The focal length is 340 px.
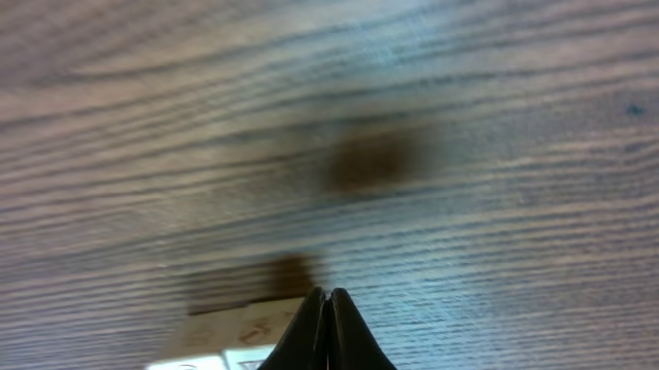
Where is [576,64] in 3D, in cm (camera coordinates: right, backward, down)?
(8.3, -11.0, -4.0)

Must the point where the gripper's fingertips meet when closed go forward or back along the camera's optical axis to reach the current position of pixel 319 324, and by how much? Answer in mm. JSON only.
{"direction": "back", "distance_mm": 24}

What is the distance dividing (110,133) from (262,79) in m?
0.067

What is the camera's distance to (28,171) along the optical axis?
14.3cm

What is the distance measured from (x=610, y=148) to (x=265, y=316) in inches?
5.50

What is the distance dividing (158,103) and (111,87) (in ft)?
0.065

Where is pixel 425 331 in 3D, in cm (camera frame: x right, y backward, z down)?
(4.1, -13.8, 6.1)

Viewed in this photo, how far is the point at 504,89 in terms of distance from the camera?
0.114 metres

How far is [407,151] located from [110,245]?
13.3 cm

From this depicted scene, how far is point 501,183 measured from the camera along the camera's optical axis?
0.121m

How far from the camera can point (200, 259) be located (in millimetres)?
142

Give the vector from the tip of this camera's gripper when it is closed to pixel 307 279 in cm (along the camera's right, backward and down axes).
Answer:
(-0.8, -4.4, 0.5)

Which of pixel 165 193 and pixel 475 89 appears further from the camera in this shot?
pixel 165 193

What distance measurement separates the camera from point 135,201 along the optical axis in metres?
0.140

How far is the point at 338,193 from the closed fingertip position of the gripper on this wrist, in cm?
4.7

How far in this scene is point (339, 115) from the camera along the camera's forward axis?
0.403 feet

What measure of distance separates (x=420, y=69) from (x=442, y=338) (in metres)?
0.107

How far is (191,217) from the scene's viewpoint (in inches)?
5.45

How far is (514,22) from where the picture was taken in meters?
0.110

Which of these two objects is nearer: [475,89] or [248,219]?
[475,89]

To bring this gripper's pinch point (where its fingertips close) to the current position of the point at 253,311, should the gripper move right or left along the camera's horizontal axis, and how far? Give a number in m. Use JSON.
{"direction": "left", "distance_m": 0.030}

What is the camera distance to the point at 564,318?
12.9 cm

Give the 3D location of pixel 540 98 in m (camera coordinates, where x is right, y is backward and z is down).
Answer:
(0.073, -0.114, -0.029)

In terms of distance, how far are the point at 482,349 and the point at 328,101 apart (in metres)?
0.118
